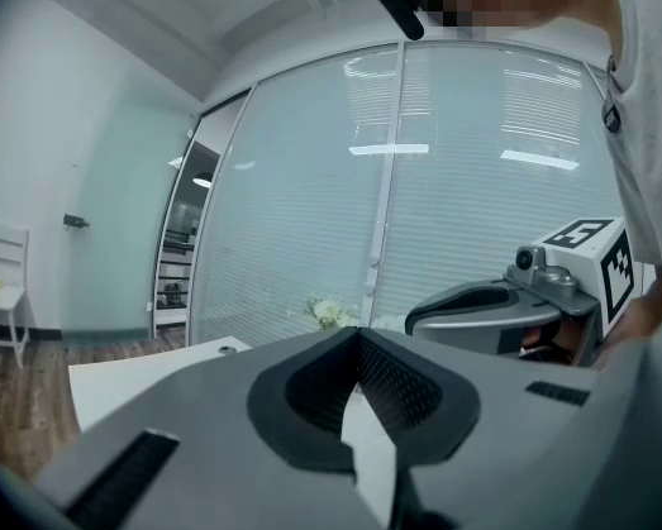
<question>What's the distance from my viewpoint to point column 244, row 184? No need to be exact. Spell it out.</question>
<answer>ninety-three centimetres</answer>
<question>What's the distance from my viewpoint to point column 375, row 82? No need to be exact. Spell it out.</question>
<answer>sixty-three centimetres</answer>
<question>What's the distance from my viewpoint to point column 494, row 254? No need to be exact. Spell it out.</question>
<answer>forty-five centimetres</answer>
<question>What's the distance from my viewpoint to point column 275, row 267? No need to be exact. Spell it out.</question>
<answer>eighty centimetres</answer>
<question>What's the distance from my viewpoint to point column 189, row 261? No need to be exact. Spell it out.</question>
<answer>two hundred seventeen centimetres</answer>
<question>What's the distance from my viewpoint to point column 306, row 272? No need to be exact. Spell it out.</question>
<answer>seventy-three centimetres</answer>
